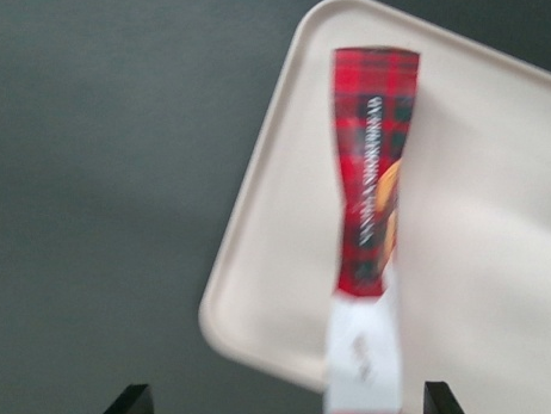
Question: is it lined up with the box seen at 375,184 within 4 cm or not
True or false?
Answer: False

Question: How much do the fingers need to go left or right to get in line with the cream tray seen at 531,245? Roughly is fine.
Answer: Right 16 cm

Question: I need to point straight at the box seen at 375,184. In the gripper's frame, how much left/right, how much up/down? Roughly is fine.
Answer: Right 5 cm / up 6 cm

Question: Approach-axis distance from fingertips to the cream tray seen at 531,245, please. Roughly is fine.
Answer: 17 cm

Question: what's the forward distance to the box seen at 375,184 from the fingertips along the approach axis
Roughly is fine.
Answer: 13 cm

